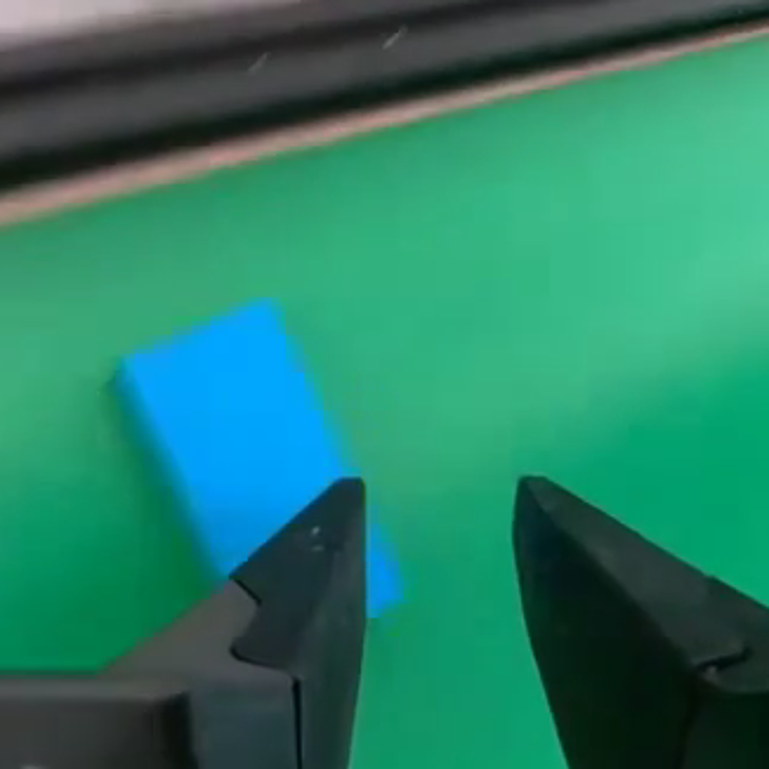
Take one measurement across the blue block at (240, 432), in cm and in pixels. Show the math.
Real size ≈ 2.9 cm
Opposite edges: (163, 473), (313, 394)
Apparent size = sqrt((313 - 163)^2 + (473 - 394)^2) = 170 px
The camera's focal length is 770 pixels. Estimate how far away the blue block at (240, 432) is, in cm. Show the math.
Depth = focal length * real size / apparent size = 770 * 2.9 / 170 = 13.1 cm
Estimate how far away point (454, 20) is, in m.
0.164
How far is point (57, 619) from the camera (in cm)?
12.0
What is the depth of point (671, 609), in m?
0.067
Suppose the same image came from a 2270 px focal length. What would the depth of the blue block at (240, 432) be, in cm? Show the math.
Depth = focal length * real size / apparent size = 2270 * 2.9 / 170 = 38.7 cm
